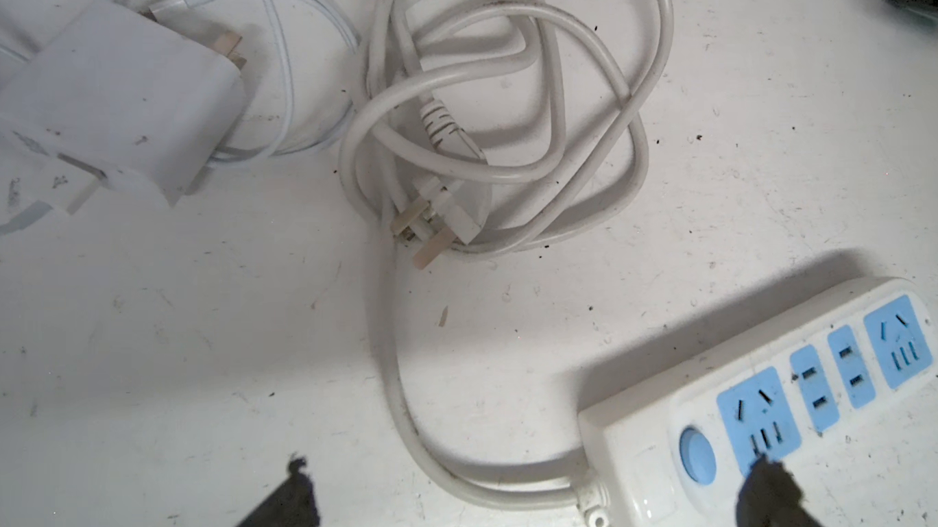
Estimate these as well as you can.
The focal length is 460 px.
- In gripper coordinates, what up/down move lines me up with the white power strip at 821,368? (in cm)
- down 5.9 cm
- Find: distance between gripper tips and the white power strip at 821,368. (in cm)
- 17.8 cm
